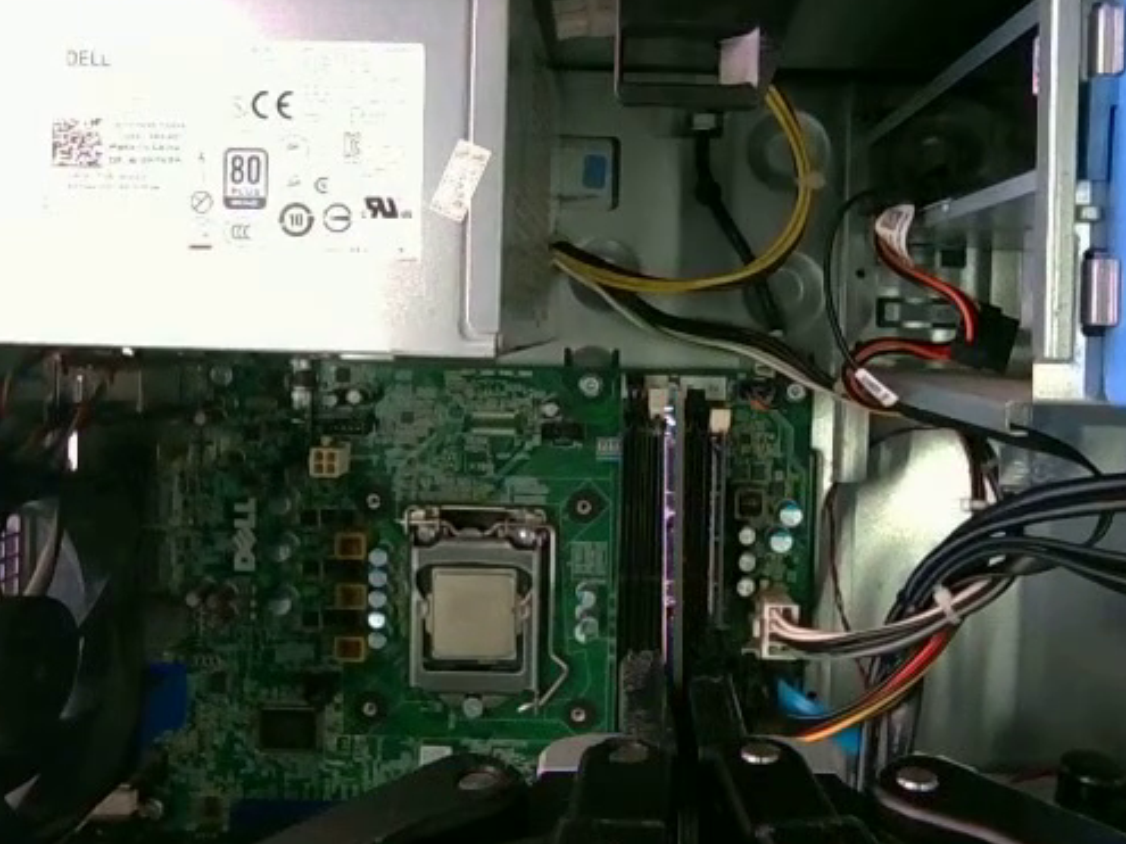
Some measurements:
Prompt: Need to know how long the CPU socket is before moving on. I need it in cm.
Response: 6.6 cm

Prompt: Could you tell me whether the CPU socket would fit into a gap 2 cm wide? Write 1 for yes and 0 for no.
Response: 0

